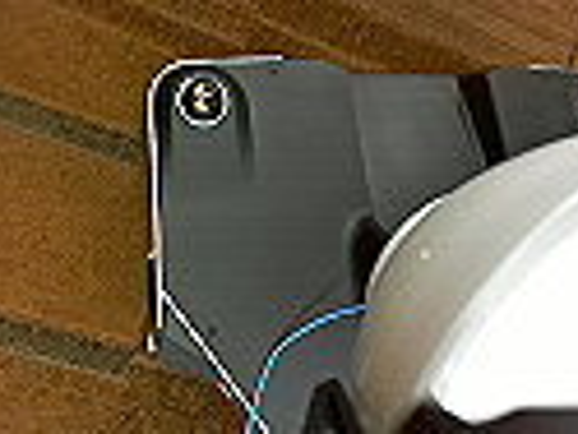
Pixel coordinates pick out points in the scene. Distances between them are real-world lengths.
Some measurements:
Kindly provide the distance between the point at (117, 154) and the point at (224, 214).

344 millimetres

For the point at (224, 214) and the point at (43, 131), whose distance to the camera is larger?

the point at (43, 131)

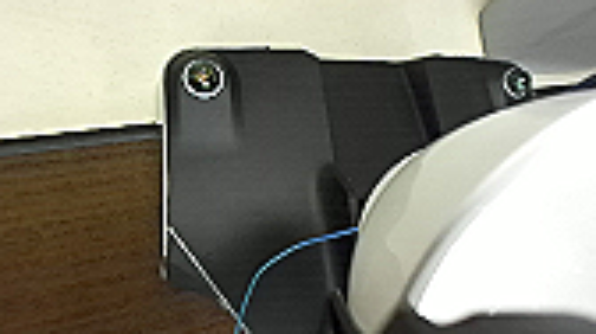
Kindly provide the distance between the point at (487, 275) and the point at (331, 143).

327 millimetres

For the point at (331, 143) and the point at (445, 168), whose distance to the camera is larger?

the point at (331, 143)

